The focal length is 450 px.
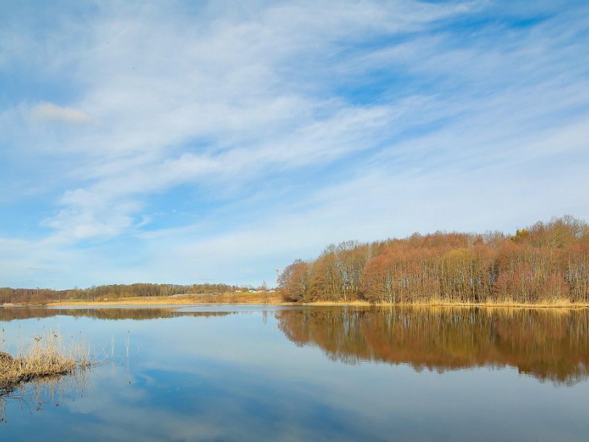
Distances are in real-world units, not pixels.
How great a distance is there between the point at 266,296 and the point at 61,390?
67757 mm

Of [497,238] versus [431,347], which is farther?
[497,238]

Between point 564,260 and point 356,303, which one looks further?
point 356,303

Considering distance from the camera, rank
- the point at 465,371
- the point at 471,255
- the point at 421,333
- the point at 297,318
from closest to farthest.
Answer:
the point at 465,371, the point at 421,333, the point at 297,318, the point at 471,255

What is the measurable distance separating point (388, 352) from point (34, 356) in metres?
11.7

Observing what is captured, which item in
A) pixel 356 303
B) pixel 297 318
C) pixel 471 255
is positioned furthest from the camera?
pixel 356 303

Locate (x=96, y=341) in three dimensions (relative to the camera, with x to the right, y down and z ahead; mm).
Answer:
(-9189, 5608, 21555)

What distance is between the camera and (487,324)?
26.5 meters

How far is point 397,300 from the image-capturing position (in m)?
56.8

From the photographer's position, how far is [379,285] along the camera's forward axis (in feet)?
184

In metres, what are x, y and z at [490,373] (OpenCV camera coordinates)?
(5.70, 4.40, 12.81)

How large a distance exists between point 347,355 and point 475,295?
4110 centimetres

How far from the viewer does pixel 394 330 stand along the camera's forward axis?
80.1 ft

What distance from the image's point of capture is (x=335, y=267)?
217 ft

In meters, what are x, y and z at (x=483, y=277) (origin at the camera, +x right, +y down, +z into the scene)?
(22.04, 6.50, 51.43)

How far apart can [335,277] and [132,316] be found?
105 ft

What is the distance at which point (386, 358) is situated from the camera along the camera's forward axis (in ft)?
51.0

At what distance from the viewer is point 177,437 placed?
7.90 metres

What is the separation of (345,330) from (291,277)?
146 feet

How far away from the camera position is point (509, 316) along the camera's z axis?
32013 mm

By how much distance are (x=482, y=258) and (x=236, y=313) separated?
28497 millimetres

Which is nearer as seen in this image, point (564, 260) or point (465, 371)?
point (465, 371)

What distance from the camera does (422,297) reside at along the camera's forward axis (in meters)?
53.8
